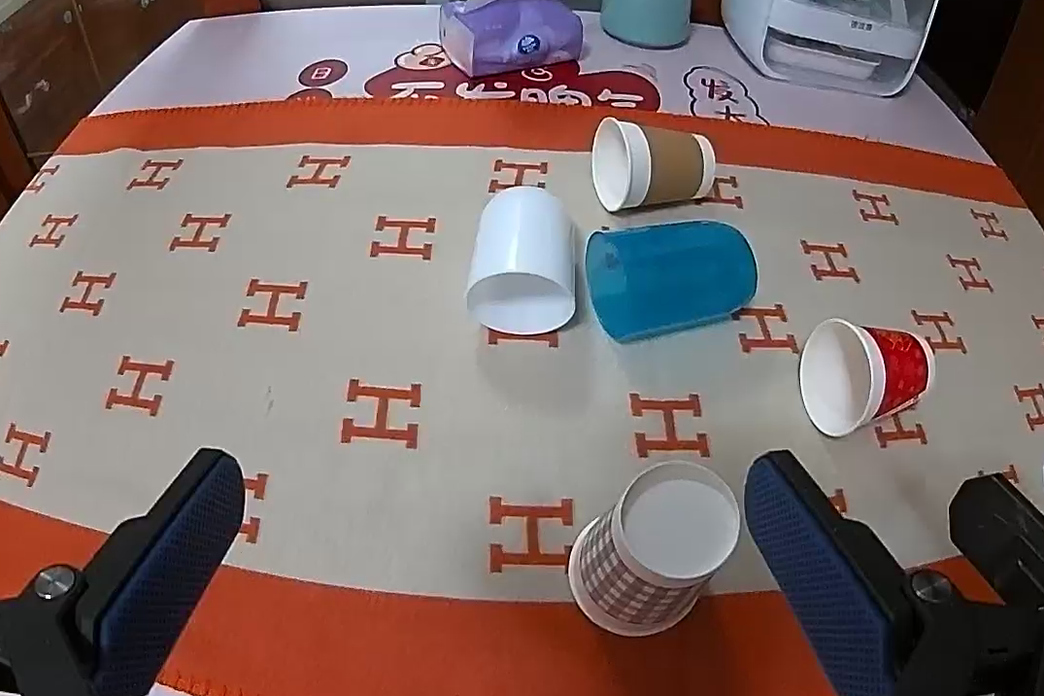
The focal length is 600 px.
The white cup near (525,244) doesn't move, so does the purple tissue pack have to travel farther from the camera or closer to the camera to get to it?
closer
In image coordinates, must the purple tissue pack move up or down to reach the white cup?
down
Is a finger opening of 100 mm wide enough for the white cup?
yes
